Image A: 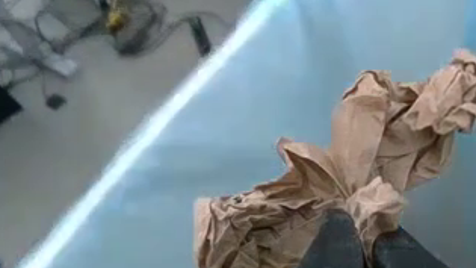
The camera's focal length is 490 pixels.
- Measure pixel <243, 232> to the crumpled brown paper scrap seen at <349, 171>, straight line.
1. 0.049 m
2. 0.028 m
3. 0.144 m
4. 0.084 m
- 2.
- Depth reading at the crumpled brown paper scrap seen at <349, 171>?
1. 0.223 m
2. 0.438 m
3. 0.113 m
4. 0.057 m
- 3.
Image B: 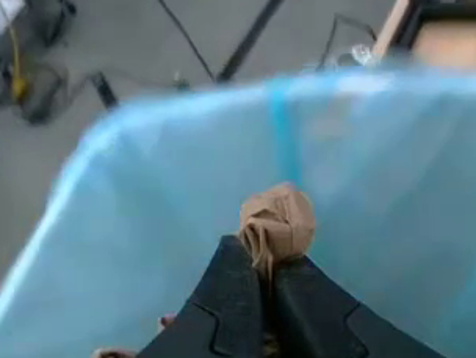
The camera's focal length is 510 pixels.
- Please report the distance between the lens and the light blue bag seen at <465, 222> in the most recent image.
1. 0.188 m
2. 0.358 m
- 1.
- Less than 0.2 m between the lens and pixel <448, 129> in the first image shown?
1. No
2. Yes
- 2.
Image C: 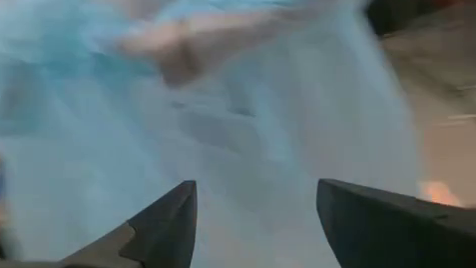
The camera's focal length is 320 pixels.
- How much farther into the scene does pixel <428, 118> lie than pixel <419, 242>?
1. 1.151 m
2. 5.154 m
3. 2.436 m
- 3.
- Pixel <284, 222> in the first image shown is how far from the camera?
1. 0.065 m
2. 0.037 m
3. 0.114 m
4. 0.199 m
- 3.
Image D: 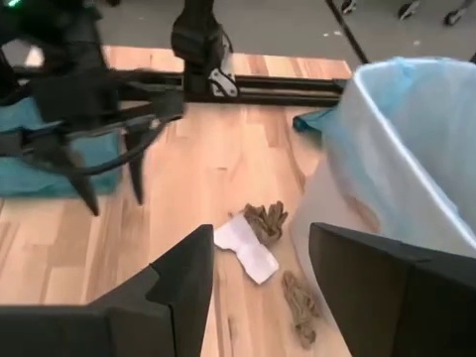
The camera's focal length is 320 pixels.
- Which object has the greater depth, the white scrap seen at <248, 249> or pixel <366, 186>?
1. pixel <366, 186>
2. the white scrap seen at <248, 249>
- 2.
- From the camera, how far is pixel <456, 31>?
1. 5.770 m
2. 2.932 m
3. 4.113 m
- 2.
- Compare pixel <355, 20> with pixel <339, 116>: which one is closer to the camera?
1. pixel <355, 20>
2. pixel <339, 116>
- 2.
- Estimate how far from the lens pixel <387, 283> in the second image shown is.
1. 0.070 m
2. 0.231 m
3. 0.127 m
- 2.
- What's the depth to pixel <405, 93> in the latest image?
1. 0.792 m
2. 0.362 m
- 2.
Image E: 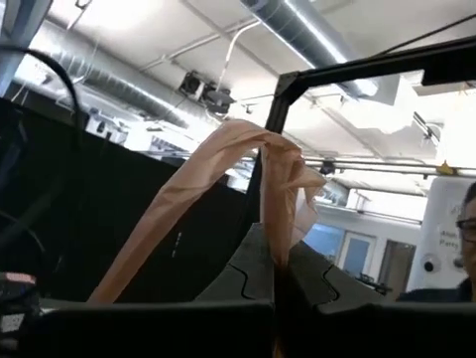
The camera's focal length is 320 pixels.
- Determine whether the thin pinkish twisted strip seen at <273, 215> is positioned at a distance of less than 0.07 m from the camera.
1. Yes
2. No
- 2.
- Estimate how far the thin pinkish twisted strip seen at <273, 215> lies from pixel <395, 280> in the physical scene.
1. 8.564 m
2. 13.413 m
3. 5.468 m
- 3.
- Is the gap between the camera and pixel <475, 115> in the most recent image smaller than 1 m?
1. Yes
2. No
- 2.
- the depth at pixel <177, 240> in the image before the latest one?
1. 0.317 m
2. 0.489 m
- 2.
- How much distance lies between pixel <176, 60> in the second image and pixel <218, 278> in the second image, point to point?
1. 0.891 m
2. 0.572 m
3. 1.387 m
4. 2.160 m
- 4.
